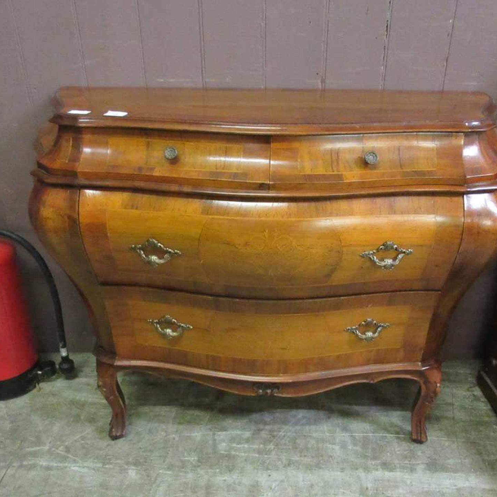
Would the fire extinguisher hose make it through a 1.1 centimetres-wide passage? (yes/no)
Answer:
No
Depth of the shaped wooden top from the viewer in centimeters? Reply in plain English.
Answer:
The camera is 138 centimetres from the shaped wooden top.
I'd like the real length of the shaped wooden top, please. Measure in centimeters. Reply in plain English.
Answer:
101 centimetres or so.
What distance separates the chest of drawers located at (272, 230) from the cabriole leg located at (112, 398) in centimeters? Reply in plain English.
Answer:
Close to 72 centimetres.
